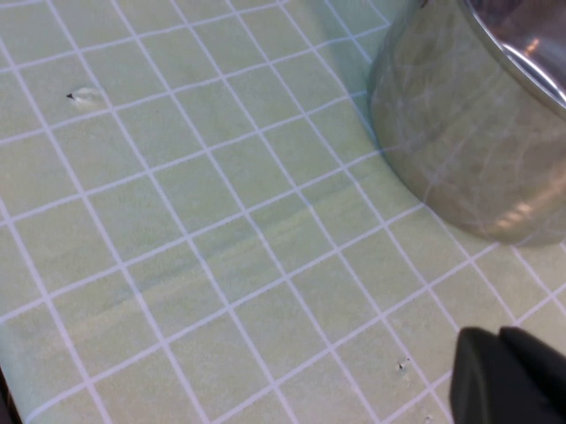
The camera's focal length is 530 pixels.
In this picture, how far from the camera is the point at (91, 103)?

32.8 cm.

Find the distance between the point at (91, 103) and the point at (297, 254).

15.5 cm.

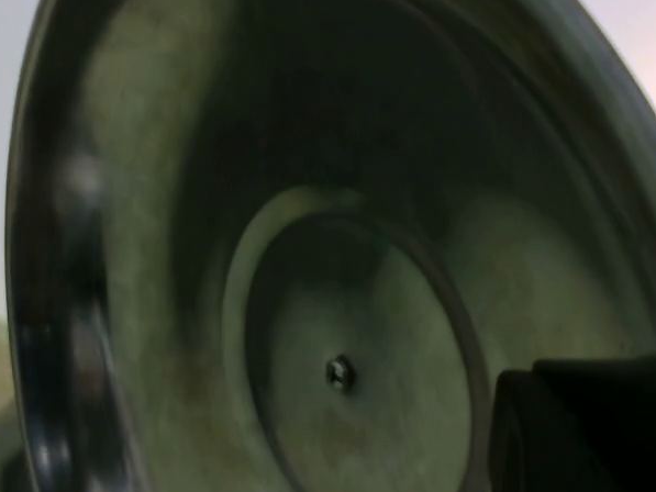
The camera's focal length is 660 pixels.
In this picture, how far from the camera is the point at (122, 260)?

22.7 cm.

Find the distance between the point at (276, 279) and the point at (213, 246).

2.6 cm.

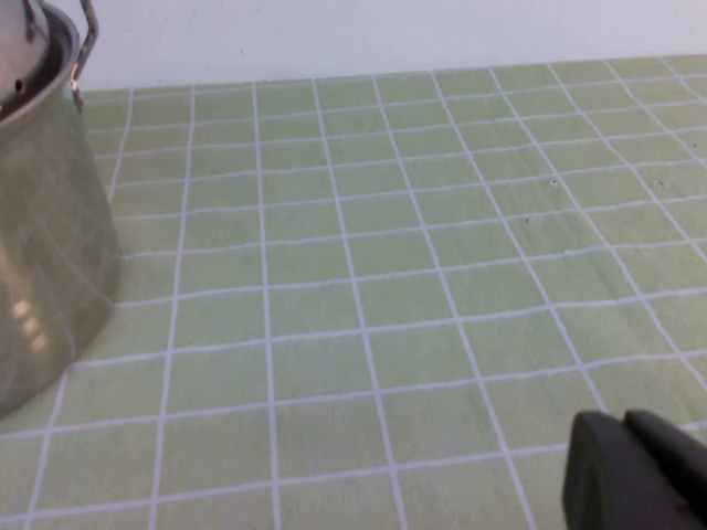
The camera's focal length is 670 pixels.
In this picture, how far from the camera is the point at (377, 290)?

36.9 cm.

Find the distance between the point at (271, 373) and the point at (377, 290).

8.0 cm.

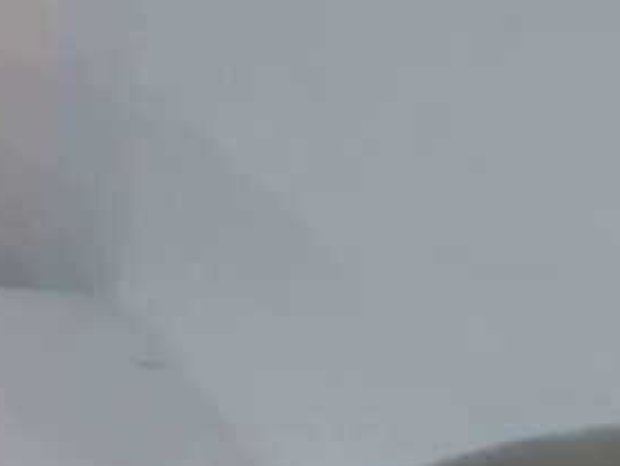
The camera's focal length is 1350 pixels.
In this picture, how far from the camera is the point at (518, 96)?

65.9 cm.

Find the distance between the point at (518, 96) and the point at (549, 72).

2.3 cm.

